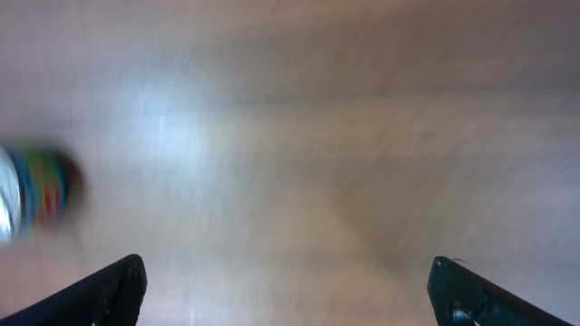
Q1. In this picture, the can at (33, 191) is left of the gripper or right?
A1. Left

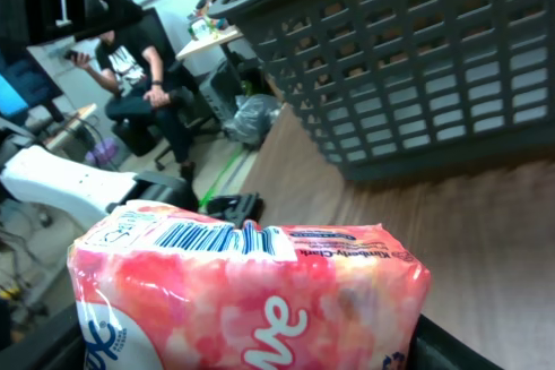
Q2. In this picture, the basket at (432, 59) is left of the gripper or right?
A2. Right

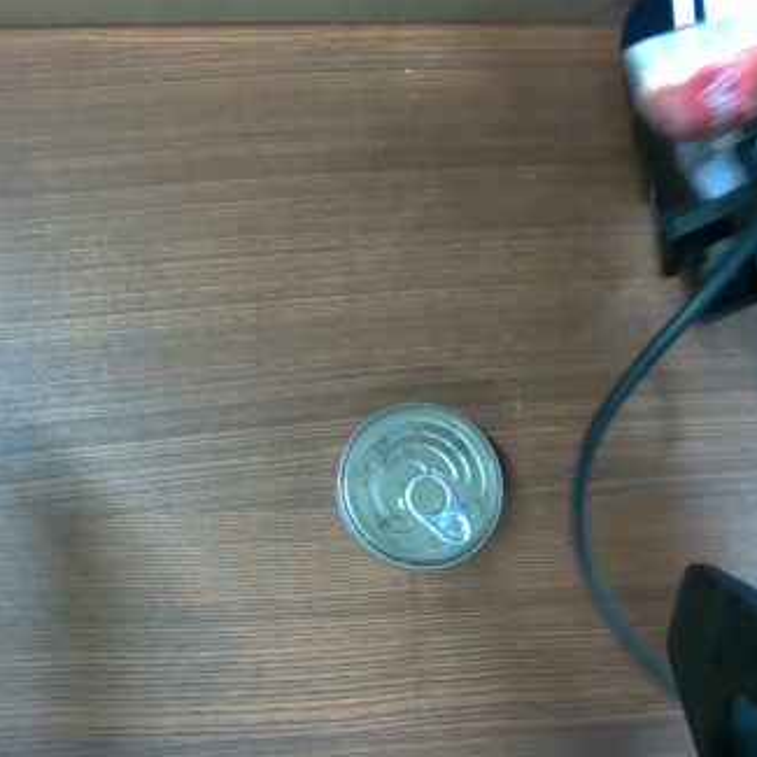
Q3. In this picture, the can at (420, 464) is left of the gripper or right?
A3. Right

